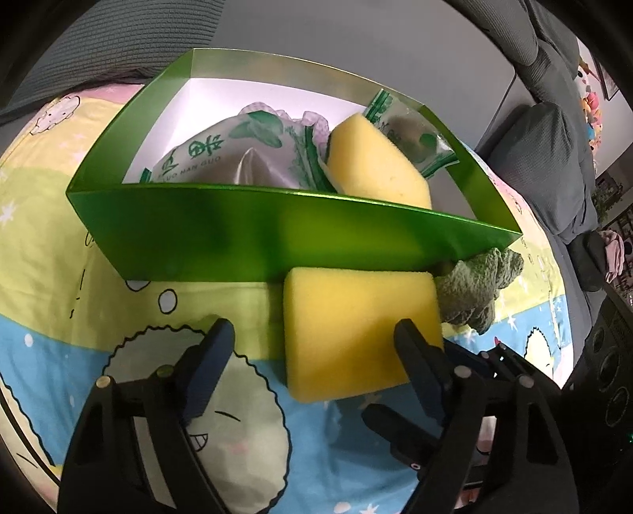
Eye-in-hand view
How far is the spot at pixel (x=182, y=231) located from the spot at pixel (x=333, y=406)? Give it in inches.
roughly 4.3 in
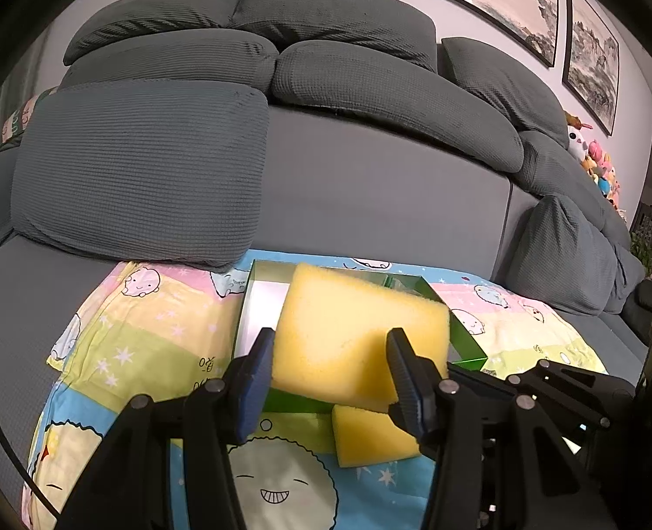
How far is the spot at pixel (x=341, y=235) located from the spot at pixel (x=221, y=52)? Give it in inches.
roughly 19.1 in
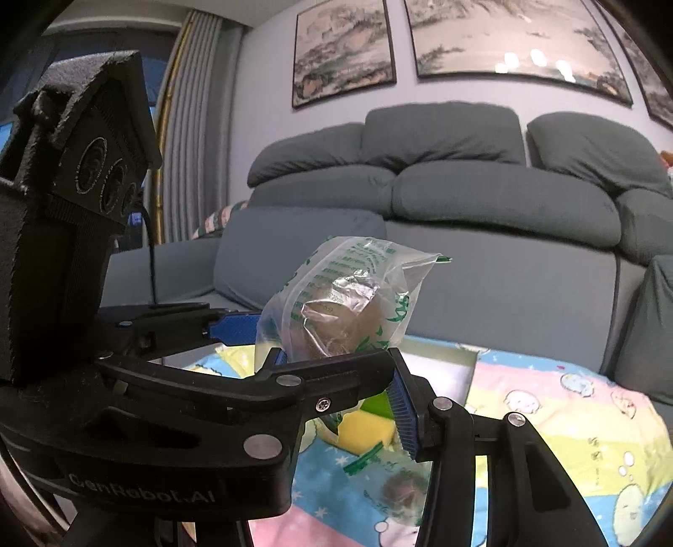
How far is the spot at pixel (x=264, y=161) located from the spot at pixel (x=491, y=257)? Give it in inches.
roughly 35.7 in
